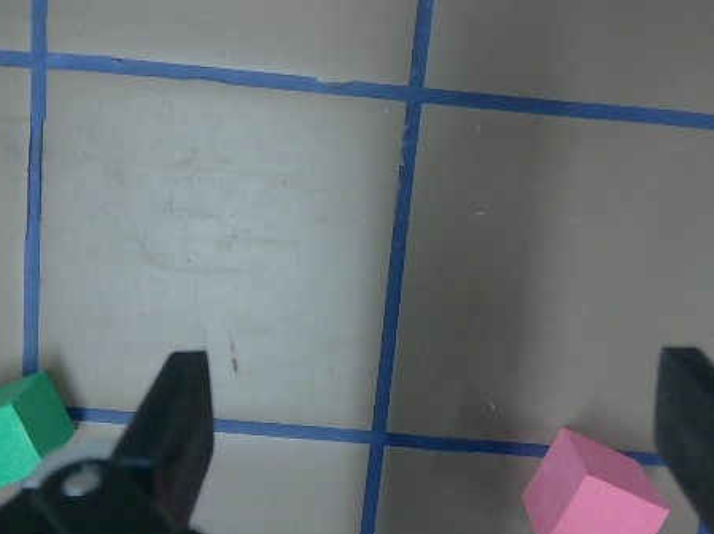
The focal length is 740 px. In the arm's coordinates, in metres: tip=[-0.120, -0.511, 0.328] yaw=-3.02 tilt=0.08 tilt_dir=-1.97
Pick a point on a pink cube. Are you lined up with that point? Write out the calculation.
Pink cube: at (597, 514)
Spot straight below the gripper: (389, 176)
Gap right in the picture: about 0.126 m
Gap up in the picture: about -0.209 m
Picture right, in the arm's axes = (cos(yaw), sin(yaw)) = (cos(-3.02), sin(-3.02)) = (-0.993, -0.121)
Picture up, in the arm's axes = (-sin(yaw), cos(yaw)) = (0.121, -0.993)
Move = gap right * picture right + gap up * picture up = 0.126 * (-0.993, -0.121) + (-0.209) * (0.121, -0.993) = (-0.150, 0.192) m
Goal = tip + move = (-0.120, -0.511) + (-0.150, 0.192) = (-0.270, -0.319) m
Length of the move = sqrt((-0.150)^2 + 0.192^2) = 0.244 m
Lined up (within 0.02 m)? 0.244 >= 0.02, so no
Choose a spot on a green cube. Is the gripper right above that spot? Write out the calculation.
Green cube: at (3, 434)
Spot straight below the gripper: (389, 176)
Gap right in the picture: about -0.237 m
Gap up in the picture: about -0.149 m
Picture right, in the arm's axes = (cos(yaw), sin(yaw)) = (cos(-3.02), sin(-3.02)) = (-0.993, -0.121)
Picture up, in the arm's axes = (-sin(yaw), cos(yaw)) = (0.121, -0.993)
Move = gap right * picture right + gap up * picture up = -0.237 * (-0.993, -0.121) + (-0.149) * (0.121, -0.993) = (0.217, 0.177) m
Goal = tip + move = (-0.120, -0.511) + (0.217, 0.177) = (0.097, -0.334) m
Length of the move = sqrt(0.217^2 + 0.177^2) = 0.280 m
Lined up (within 0.02 m)? 0.280 >= 0.02, so no
